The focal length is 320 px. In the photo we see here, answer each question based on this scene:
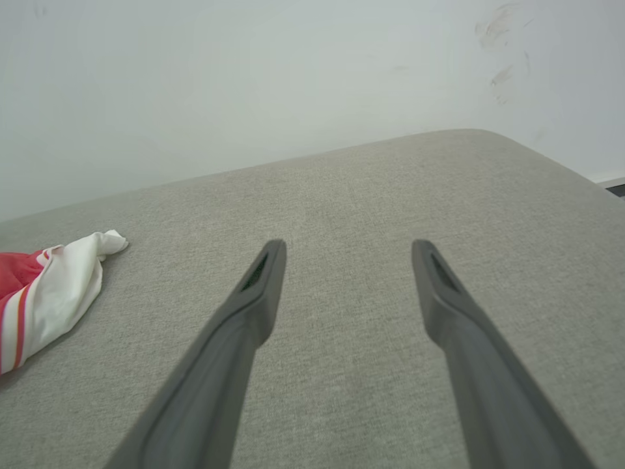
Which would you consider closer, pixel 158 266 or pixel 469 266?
pixel 469 266

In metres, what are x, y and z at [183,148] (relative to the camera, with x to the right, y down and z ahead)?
(-0.235, -0.158, 0.611)

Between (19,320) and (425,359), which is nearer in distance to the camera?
(425,359)

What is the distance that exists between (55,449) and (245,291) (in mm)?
191

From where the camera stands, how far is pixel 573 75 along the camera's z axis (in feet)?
1.902

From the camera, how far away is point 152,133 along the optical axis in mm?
594

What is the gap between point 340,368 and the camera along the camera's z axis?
0.188 meters

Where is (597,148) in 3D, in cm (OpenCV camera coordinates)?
(66.6, -20.3, 67.0)

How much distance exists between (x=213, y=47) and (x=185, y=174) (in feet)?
0.760

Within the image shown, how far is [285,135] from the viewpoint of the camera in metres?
0.606

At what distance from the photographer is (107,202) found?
450 millimetres

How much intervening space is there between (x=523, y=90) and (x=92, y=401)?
2.553 ft

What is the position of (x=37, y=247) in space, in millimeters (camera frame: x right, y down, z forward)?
(-300, 15, 371)

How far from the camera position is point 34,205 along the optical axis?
0.658 meters

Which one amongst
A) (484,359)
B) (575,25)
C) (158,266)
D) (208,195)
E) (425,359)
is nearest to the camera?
(484,359)

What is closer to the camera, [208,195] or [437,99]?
[208,195]

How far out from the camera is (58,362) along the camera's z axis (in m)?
0.230

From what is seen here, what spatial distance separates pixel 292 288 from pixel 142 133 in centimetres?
50.5

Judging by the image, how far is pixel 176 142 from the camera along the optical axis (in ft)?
1.982

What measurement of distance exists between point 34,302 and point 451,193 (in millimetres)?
354

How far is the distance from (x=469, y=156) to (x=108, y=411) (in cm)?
40.7

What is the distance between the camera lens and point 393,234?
0.268 metres

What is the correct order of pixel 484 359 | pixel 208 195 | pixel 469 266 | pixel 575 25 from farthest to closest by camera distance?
pixel 575 25, pixel 208 195, pixel 469 266, pixel 484 359
